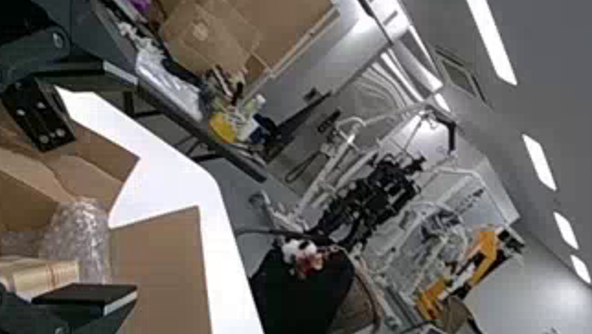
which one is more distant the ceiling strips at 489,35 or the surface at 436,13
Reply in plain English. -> The surface at 436,13 is further.
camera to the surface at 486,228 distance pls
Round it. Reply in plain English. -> Roughly 576 cm from the viewpoint.
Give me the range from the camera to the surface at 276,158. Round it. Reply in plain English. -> Estimated at 508 cm.
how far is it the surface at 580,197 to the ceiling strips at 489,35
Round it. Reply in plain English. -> Roughly 272 cm.
